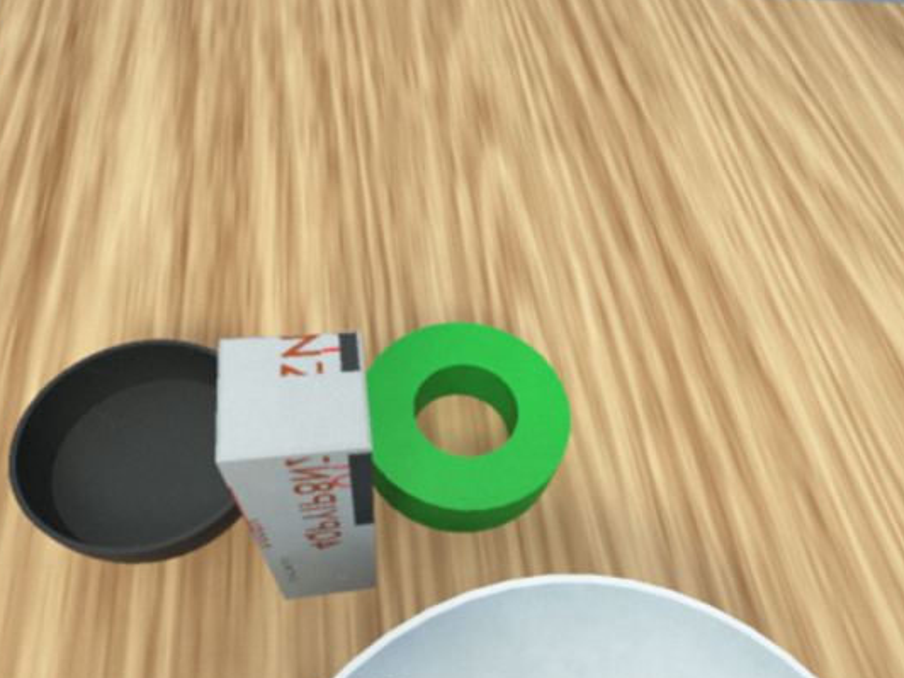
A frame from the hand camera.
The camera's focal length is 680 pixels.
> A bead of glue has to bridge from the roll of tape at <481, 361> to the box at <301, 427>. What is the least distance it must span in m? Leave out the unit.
0.005
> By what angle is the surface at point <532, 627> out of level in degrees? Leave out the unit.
64
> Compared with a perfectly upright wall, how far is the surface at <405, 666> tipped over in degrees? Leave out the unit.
21
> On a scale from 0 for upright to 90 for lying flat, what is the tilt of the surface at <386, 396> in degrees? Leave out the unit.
90
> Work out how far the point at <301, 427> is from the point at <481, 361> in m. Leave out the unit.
0.106
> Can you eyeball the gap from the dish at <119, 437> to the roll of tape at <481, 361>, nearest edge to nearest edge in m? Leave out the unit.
0.025
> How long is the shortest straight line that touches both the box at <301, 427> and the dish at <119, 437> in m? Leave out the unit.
0.006
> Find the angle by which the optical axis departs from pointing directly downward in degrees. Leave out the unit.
36
